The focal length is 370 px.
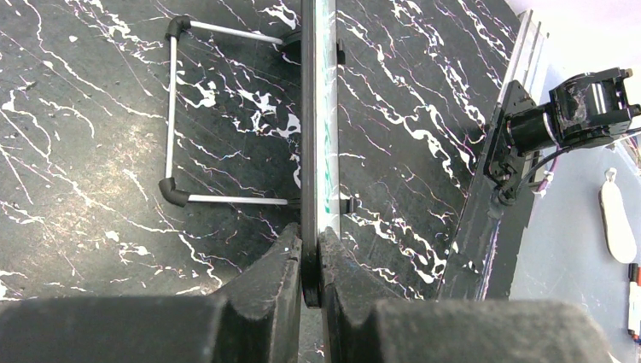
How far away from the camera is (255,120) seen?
0.331m

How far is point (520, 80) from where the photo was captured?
0.617 meters

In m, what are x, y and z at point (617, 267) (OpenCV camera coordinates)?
(0.555, 0.161, 0.684)

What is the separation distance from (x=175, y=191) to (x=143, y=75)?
9.5 cm

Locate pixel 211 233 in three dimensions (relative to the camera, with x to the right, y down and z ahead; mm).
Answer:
(-86, 41, 288)

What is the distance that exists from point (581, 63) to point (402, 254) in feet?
2.038

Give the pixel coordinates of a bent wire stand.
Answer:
(171, 116)

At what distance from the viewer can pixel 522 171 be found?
1.815ft

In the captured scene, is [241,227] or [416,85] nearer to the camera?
[241,227]

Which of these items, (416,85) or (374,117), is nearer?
(374,117)

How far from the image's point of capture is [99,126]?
0.261m

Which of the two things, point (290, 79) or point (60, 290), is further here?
point (290, 79)

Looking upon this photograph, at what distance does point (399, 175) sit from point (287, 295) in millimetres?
354

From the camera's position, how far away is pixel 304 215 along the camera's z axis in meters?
0.128

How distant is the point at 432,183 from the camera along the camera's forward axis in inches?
17.53

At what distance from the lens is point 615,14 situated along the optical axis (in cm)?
63.6

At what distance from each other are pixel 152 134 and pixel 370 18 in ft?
0.974

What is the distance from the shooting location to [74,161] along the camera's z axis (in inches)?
9.77
